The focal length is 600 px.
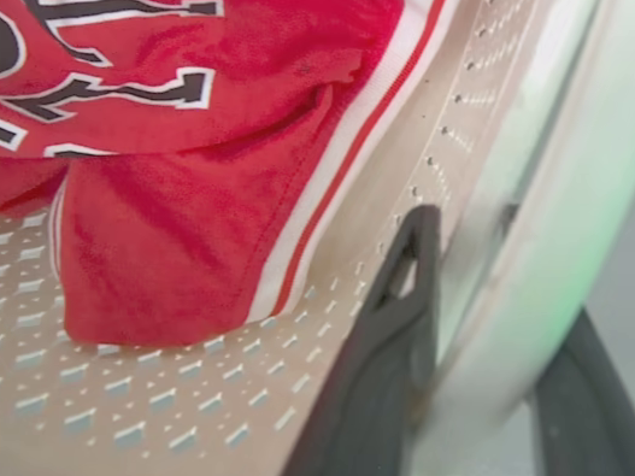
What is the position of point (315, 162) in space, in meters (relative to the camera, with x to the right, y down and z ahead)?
(-0.001, -0.026, 0.208)

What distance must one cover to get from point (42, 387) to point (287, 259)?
0.08 m

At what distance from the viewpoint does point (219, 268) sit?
209 millimetres

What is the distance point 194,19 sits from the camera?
0.20 metres

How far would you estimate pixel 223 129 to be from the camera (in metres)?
0.20

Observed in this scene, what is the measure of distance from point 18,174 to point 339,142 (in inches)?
4.35

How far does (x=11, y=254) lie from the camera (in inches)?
9.25

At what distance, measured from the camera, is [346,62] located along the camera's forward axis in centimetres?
20.6

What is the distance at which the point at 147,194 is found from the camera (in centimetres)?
21.1

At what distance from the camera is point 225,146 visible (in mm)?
210

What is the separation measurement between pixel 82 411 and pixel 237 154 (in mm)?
87

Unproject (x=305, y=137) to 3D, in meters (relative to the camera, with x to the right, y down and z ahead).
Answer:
(-0.004, -0.035, 0.209)

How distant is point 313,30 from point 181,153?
0.197 feet

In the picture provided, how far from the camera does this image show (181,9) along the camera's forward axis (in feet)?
0.67
